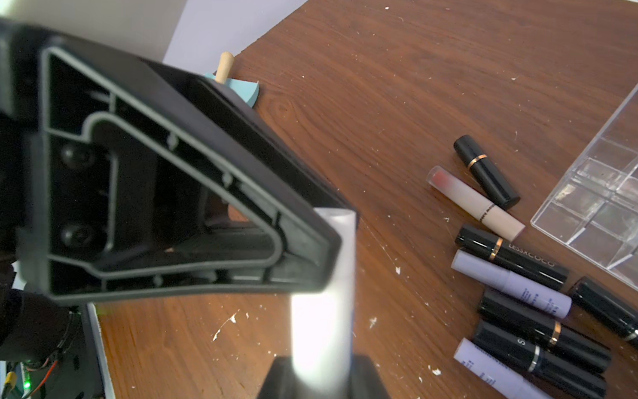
- How far is the point at column 179, row 388 from me, looking through this camera? I need it in millimetres. Tell me briefly.
- Looks like 269 mm.
- How far is the point at column 337, row 343 from me, looking through this camera? I need it in millimetres. Tell me briefly.
- Looks like 88 mm.
- How far is the point at column 471, row 246 from me, looking through this camera? I need it in millimetres. Tell me briefly.
- Looks like 263 mm.
